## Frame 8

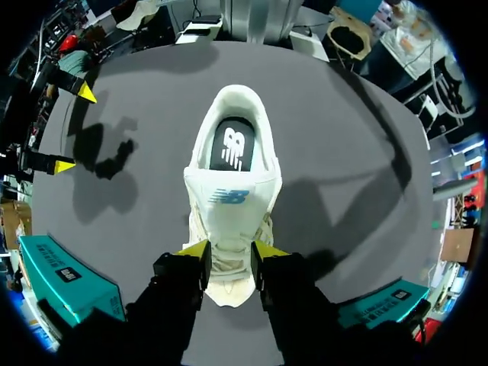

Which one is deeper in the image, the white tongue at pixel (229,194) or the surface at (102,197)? Farther: the surface at (102,197)
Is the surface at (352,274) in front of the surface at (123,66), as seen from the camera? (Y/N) Y
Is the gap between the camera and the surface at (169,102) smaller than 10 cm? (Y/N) N
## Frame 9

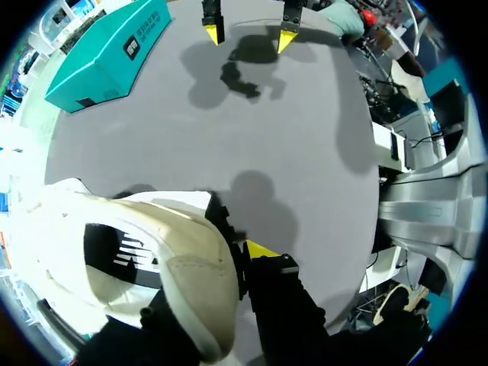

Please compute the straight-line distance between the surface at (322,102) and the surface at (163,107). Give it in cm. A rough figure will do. Around 34 cm, point to point.
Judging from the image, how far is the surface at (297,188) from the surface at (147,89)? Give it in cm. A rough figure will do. About 38 cm.
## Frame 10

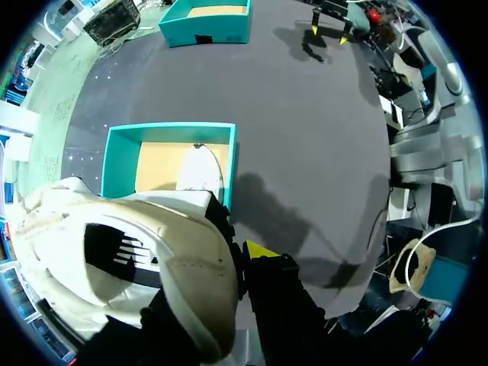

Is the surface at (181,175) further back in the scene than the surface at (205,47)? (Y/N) N
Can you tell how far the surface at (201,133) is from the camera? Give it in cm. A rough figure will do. 32 cm, roughly.
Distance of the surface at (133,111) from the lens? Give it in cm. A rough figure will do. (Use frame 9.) The camera is 27 cm from the surface at (133,111).
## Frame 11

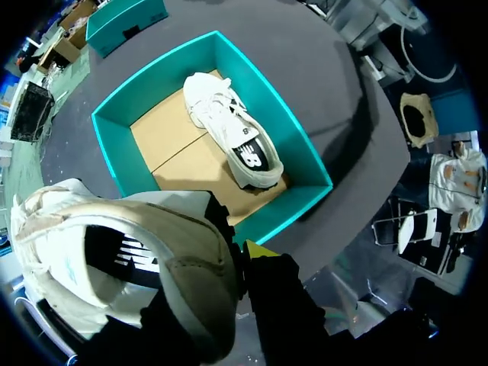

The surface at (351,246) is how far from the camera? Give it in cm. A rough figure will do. 125 cm or so.
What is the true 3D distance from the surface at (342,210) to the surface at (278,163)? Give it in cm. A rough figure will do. Estimated: 29 cm.
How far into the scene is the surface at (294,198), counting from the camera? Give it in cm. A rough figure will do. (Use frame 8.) The depth is 25 cm.
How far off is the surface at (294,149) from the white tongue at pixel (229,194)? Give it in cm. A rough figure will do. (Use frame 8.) My estimate is 20 cm.
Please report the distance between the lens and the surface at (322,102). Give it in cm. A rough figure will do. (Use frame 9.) Its depth is about 29 cm.
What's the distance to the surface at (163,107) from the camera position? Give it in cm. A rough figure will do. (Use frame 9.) Looks like 28 cm.
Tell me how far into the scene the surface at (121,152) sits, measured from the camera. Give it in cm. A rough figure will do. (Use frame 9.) About 27 cm from the camera.
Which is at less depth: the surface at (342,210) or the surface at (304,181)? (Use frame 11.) The surface at (304,181), by the look of it.
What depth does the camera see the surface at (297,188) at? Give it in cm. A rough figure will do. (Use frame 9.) It's about 27 cm away.
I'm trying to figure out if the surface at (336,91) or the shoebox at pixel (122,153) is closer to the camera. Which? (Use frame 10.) Looks like the shoebox at pixel (122,153).
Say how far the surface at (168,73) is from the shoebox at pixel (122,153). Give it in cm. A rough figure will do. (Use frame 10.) I'd say 31 cm.
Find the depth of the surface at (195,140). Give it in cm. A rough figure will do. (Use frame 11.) Looks like 35 cm.
